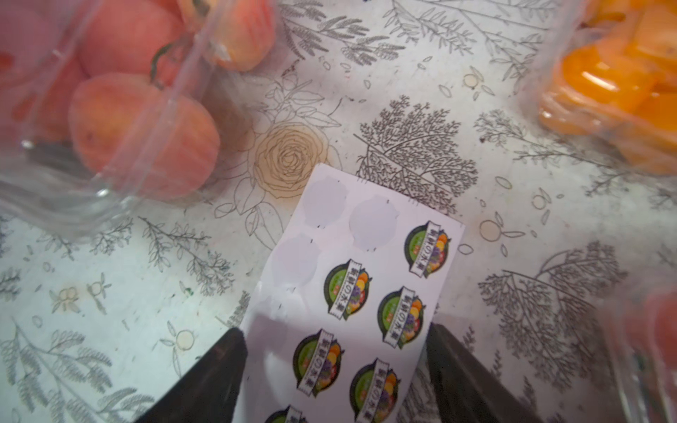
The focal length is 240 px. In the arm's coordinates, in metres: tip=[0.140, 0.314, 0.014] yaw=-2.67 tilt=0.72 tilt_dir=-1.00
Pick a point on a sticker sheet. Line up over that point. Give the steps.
Sticker sheet: at (337, 325)
Going straight down, the gripper lands at: (337, 338)
Gap right in the picture ≈ 0.000 m
Gap up in the picture ≈ 0.004 m
Picture right, in the arm's axes = (cos(yaw), sin(yaw)) = (cos(-2.67), sin(-2.67)) = (-0.891, -0.454)
Picture up, in the arm's axes = (-sin(yaw), cos(yaw)) = (0.454, -0.891)
Move = gap right · picture right + gap up · picture up = 0.000 · (-0.891, -0.454) + 0.004 · (0.454, -0.891) = (0.002, -0.004) m
Goal = tip + move = (0.140, 0.314) + (0.002, -0.004) = (0.142, 0.310) m
Distance to move = √(0.002² + (-0.004)²) = 0.004 m
Lined up before moving (within 0.02 m)? 0.004 < 0.02, so yes
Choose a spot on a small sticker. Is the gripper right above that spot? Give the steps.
Small sticker: at (374, 385)
Going straight down, the gripper lands at: (337, 338)
Gap right in the picture ≈ 0.015 m
Gap up in the picture ≈ -0.017 m
Picture right, in the arm's axes = (cos(yaw), sin(yaw)) = (cos(-2.67), sin(-2.67)) = (-0.891, -0.454)
Picture up, in the arm's axes = (-sin(yaw), cos(yaw)) = (0.454, -0.891)
Move = gap right · picture right + gap up · picture up = 0.015 · (-0.891, -0.454) + (-0.017) · (0.454, -0.891) = (-0.021, 0.008) m
Goal = tip + move = (0.140, 0.314) + (-0.021, 0.008) = (0.119, 0.322) m
Distance to move = √((-0.021)² + 0.008²) = 0.022 m
Lined up (within 0.02 m)? 0.022 ≥ 0.02, so no
